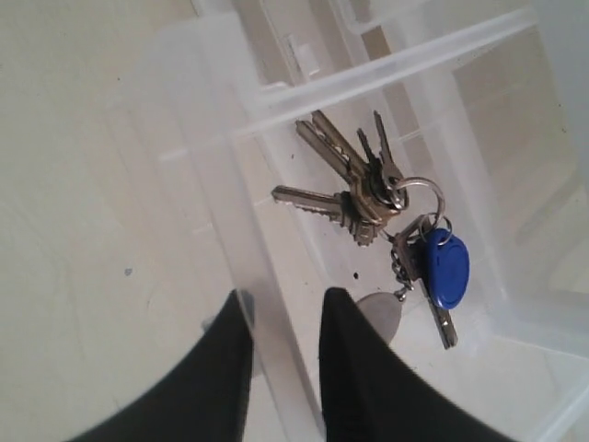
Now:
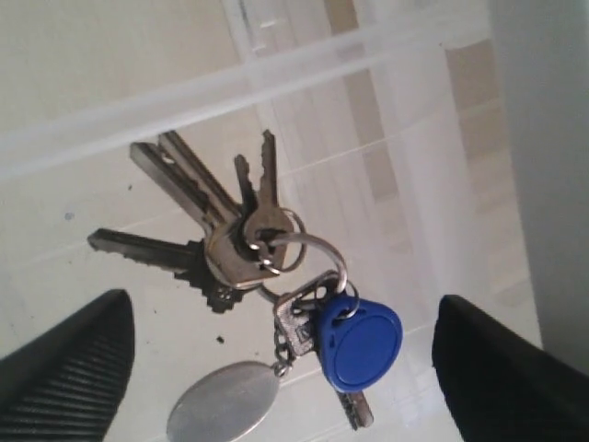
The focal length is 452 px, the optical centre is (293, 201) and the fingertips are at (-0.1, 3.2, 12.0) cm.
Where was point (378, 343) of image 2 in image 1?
[459, 268]
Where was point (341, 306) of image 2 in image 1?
[441, 235]
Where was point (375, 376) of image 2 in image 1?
[459, 297]
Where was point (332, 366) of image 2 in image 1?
[438, 284]
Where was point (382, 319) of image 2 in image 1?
[459, 248]
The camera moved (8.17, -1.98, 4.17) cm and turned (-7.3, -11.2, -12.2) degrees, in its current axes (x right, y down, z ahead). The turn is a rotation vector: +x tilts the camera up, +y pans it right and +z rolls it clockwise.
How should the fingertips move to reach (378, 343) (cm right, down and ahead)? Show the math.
Same point in image 1: (459, 268)
Lens distortion: small
Without the rotation = (459, 268) rotated by (7.3, 11.2, 12.2) degrees = (550, 260)
Shift in x = 550 - 378 = 172 px
Pixels from centre = 550 - 293 = 257 px
Depth = (focal length × move right - pixels from centre × move ahead) / shift = (452 × 8.17 - 257 × 4.17) / 172 = (3692.84 - 1071.69) / 172 = 2621.15 / 172 = 15.2 cm
Right of the camera = (x - centre x) × depth / focal length = (378 - 293) × 15.2 / 452 = 2.9 cm
Down from the camera = (y - centre y) × depth / focal length = (343 - 201) × 15.2 / 452 = 4.8 cm
Offset = (right, down, depth) - fingertips = (2.9, 4.8, 15.2) - (-0.1, 3.2, 12.0) = (3.0, 1.6, 3.2) cm
Between the fingers? no
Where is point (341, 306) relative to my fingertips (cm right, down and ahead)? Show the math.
Same point in image 1: (441, 235)
Lens distortion: small
Without the rotation = (441, 235) rotated by (7.3, 11.2, 12.2) degrees = (540, 221)
Shift in x = 540 - 341 = 199 px
Pixels from centre = 540 - 293 = 247 px
Depth = (focal length × move right - pixels from centre × move ahead) / shift = (452 × 8.17 - 247 × 4.17) / 199 = (3692.84 - 1029.99) / 199 = 2662.85 / 199 = 13.4 cm
Right of the camera = (x - centre x) × depth / focal length = (341 - 293) × 13.4 / 452 = 1.4 cm
Down from the camera = (y - centre y) × depth / focal length = (306 - 201) × 13.4 / 452 = 3.1 cm
Offset = (right, down, depth) - fingertips = (1.4, 3.1, 13.4) - (-0.1, 3.2, 12.0) = (1.5, -0.1, 1.4) cm
Between the fingers? maybe
